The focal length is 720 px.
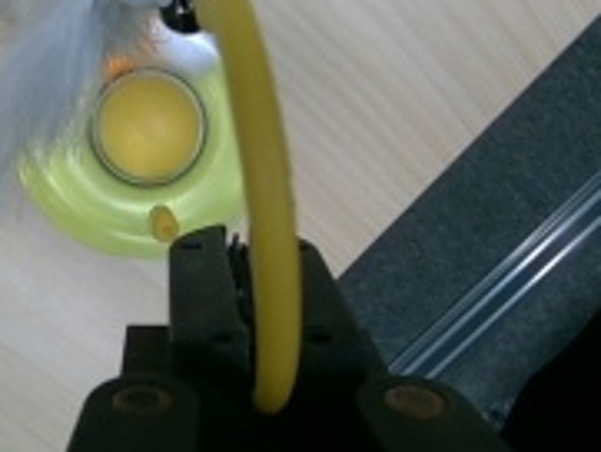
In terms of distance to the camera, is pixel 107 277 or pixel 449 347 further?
pixel 449 347

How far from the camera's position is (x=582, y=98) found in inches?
47.44

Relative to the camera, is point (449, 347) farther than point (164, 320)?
Yes

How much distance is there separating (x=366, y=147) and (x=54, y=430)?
24.1 cm

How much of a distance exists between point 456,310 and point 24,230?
1004mm

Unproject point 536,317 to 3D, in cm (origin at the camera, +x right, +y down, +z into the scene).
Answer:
(39.4, 15.8, 132.1)

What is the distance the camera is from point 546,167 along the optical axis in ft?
4.031

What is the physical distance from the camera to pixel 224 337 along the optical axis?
8.5 cm

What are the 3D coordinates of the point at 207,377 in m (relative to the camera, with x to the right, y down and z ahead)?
(-0.011, 0.017, 0.082)

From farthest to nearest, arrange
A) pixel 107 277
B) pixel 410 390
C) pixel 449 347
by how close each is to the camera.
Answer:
pixel 449 347, pixel 107 277, pixel 410 390

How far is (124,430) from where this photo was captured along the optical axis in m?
0.067

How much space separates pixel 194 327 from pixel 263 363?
0.038 feet

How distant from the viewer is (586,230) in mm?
1292

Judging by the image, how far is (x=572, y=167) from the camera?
124.4cm

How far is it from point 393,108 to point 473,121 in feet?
0.160

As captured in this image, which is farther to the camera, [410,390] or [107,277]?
[107,277]

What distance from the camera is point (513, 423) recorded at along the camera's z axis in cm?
125.1

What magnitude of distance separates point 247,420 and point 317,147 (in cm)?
32.1

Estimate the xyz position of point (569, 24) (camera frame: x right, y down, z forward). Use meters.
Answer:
(0.141, -0.108, 0.420)

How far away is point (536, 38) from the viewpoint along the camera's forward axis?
41.7 centimetres

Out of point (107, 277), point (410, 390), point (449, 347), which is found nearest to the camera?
point (410, 390)

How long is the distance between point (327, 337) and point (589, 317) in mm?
1367

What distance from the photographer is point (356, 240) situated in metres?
0.424
